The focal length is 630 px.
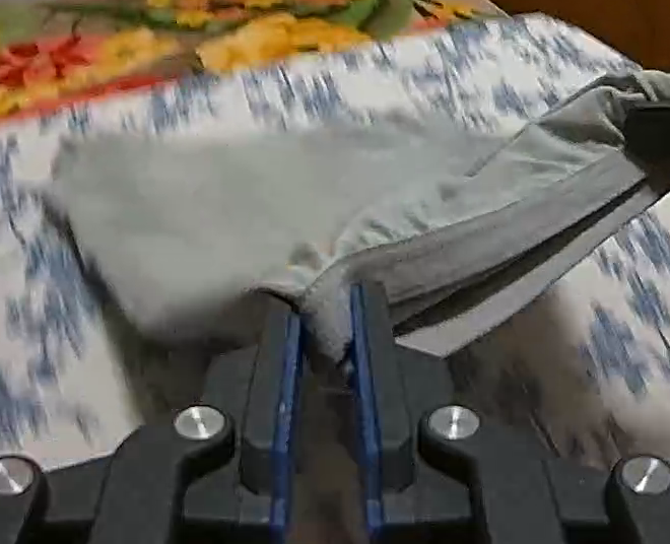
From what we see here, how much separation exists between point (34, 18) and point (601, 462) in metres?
1.325

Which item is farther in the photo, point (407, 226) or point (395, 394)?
point (407, 226)

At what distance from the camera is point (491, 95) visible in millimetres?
428

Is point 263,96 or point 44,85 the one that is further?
point 44,85

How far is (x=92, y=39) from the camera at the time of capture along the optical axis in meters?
1.086

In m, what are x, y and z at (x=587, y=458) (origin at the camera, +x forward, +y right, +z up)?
(0.236, 0.102, -0.081)

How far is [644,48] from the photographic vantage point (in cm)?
138.8

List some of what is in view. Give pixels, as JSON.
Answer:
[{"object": "grey pants", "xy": [232, 218]}]

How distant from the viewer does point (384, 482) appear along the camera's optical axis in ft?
0.252

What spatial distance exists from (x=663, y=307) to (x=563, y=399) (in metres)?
0.084

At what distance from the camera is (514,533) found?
0.064m

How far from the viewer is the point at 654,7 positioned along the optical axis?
4.265ft

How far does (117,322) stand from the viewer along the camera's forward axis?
27.9 centimetres

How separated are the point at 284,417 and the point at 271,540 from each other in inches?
0.75

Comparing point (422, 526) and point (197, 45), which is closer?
point (422, 526)

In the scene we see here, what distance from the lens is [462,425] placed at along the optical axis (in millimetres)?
81

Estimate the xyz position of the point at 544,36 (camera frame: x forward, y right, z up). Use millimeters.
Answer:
(504, 189, 203)

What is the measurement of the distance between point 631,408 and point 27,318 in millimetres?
279
